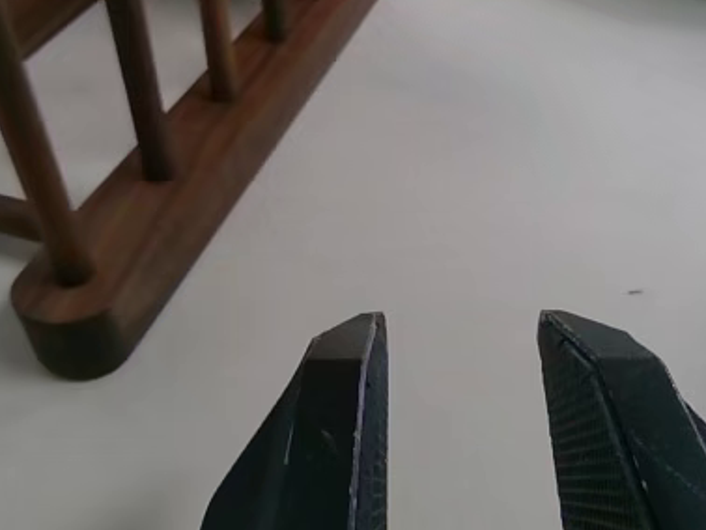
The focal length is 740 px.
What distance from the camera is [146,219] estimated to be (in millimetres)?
184

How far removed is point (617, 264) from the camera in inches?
7.89

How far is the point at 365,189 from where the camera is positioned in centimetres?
22.2

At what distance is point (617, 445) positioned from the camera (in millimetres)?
67

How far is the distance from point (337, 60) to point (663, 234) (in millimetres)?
132

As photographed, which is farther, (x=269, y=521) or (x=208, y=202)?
(x=208, y=202)

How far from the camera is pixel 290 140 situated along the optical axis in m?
0.24

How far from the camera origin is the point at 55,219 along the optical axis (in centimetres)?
15.7

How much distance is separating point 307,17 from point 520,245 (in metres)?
0.11

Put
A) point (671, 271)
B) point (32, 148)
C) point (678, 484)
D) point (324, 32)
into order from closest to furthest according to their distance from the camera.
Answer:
point (678, 484), point (32, 148), point (671, 271), point (324, 32)

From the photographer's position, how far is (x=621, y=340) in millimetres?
83

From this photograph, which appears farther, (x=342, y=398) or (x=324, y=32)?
(x=324, y=32)

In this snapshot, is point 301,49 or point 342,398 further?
point 301,49

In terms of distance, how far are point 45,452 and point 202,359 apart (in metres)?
0.04

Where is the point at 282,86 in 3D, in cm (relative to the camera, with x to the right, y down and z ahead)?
(-2.1, -5.5, 23.0)

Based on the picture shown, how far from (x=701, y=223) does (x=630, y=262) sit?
3.1 centimetres

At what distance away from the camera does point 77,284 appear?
16.7 centimetres

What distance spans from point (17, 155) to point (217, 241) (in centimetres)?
6.7

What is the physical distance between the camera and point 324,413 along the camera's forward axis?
7.4 centimetres

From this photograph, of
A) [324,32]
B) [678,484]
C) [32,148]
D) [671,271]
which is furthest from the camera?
[324,32]

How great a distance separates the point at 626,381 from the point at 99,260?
13.2 cm

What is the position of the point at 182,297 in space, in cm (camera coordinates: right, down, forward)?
(-4.4, 0.8, 19.2)

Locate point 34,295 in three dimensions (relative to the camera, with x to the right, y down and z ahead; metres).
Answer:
(-0.070, 0.007, 0.165)
